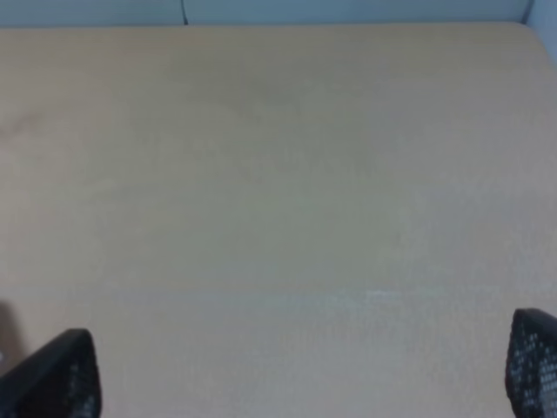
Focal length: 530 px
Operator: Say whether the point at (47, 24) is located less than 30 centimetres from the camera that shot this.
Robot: No.
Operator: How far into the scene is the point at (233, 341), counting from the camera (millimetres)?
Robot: 379 millimetres.
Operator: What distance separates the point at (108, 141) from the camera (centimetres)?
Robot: 51 centimetres.
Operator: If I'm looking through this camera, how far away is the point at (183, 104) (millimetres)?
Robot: 551 millimetres.
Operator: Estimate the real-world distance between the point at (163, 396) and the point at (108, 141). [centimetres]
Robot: 26 centimetres.
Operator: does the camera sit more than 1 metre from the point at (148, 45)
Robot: No.
